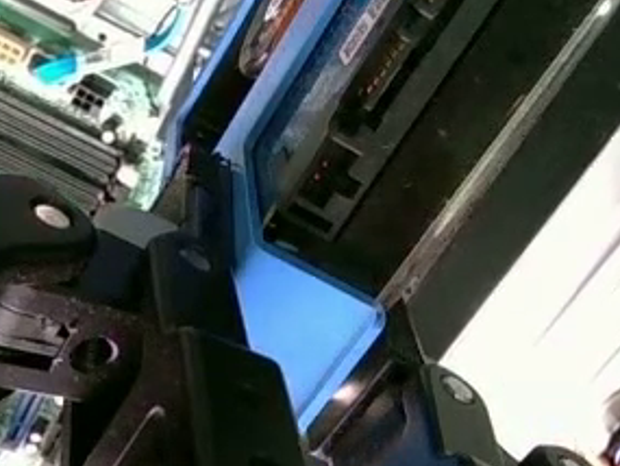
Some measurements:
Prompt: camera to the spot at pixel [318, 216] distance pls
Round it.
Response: 14 cm.

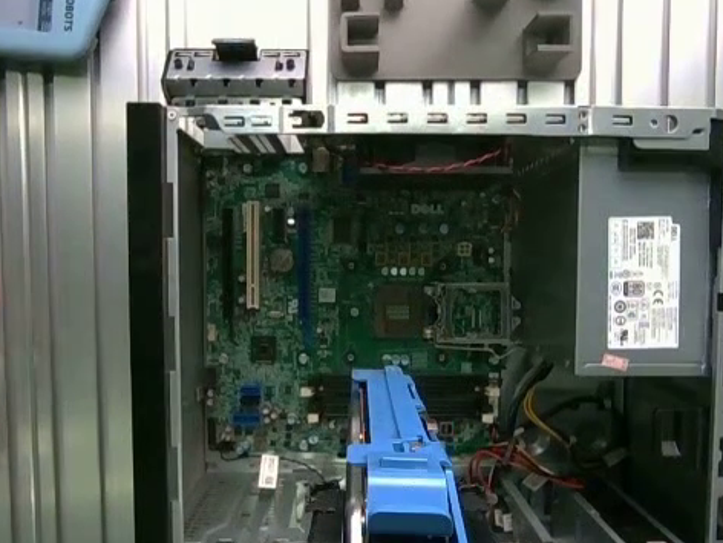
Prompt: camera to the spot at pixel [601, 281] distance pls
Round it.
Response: 36 cm.

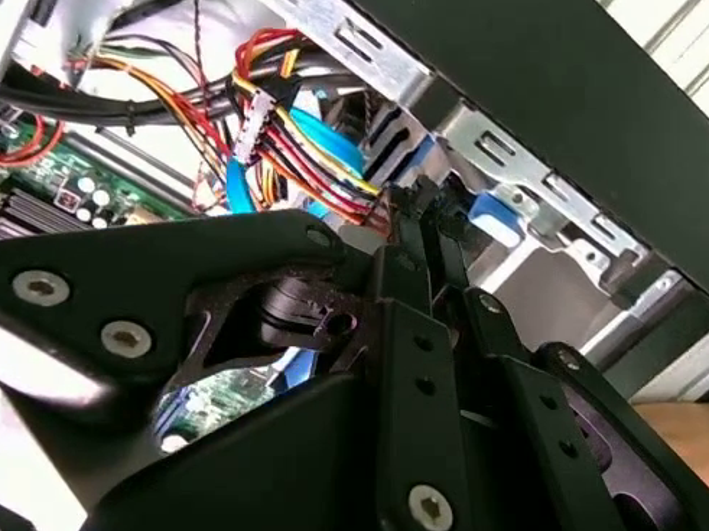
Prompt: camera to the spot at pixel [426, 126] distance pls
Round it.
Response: 15 cm.

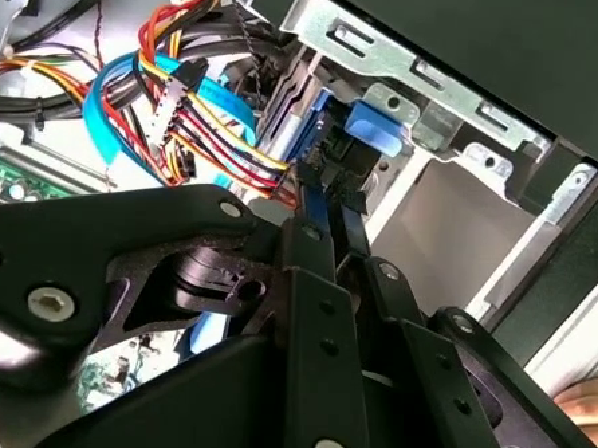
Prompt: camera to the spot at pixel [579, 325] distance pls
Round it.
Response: 39 cm.

